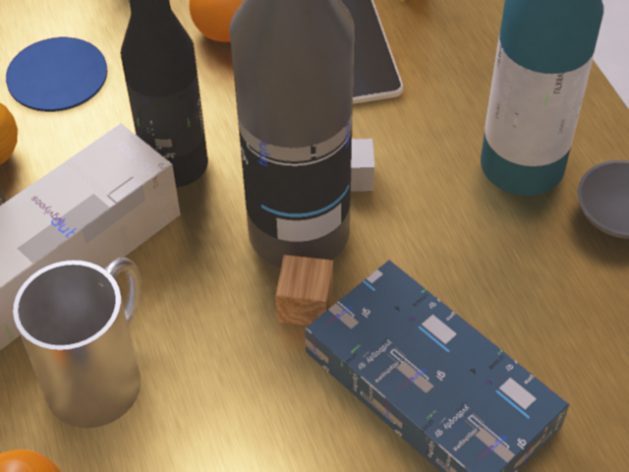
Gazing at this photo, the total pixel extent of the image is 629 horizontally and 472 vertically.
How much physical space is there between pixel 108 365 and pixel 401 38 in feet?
1.572

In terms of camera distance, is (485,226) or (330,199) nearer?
(330,199)

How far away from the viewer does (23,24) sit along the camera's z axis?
1179mm

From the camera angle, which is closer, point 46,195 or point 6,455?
point 6,455

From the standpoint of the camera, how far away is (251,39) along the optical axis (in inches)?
31.90

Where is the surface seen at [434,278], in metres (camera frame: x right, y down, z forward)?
(0.100, 0.036, 0.988)

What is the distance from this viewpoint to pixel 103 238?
3.169 feet

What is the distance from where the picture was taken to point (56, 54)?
1.146 m

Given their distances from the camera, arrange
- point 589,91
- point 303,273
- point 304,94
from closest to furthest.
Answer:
1. point 304,94
2. point 303,273
3. point 589,91

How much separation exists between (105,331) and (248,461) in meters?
0.154

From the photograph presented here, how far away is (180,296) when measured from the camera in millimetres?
980

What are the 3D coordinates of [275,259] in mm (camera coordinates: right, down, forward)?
(-32, 19, 989)

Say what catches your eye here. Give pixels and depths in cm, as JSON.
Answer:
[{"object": "box", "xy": [433, 377], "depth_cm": 88.9}, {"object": "mug", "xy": [74, 316], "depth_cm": 91.2}]

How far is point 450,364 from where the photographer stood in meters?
0.895

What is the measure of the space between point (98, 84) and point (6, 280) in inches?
11.06

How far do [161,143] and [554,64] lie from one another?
0.331 metres

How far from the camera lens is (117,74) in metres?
1.135

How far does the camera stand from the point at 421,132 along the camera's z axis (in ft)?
3.564
